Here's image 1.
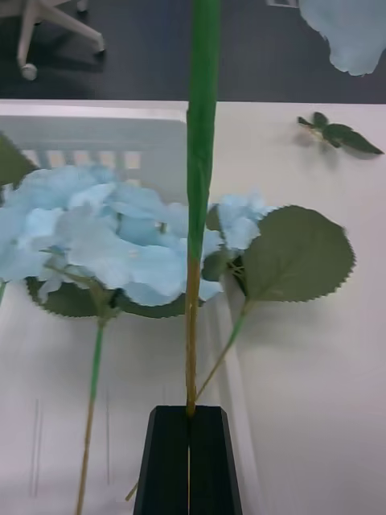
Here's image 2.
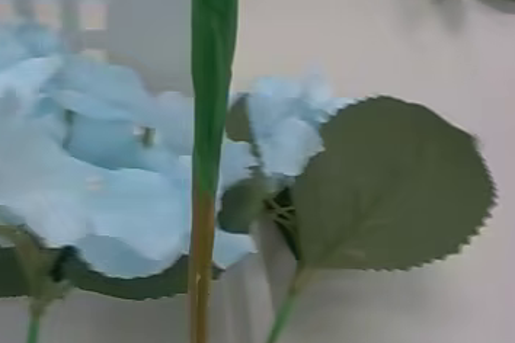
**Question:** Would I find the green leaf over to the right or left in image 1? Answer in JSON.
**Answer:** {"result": "right"}

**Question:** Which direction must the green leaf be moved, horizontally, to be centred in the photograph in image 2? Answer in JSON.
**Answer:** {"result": "left"}

